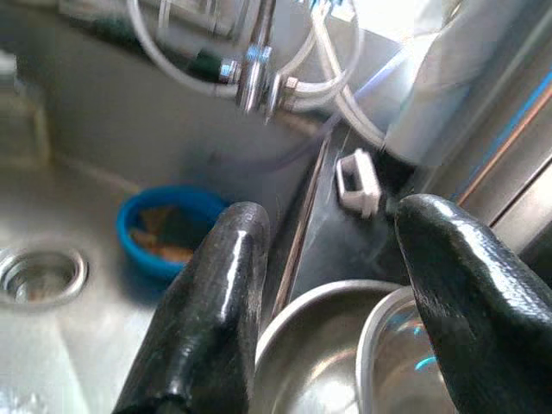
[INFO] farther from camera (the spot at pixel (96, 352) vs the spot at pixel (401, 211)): The spot at pixel (96, 352)
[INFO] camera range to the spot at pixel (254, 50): 29.0 centimeters
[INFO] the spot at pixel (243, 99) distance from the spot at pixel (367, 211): 15.0 centimeters
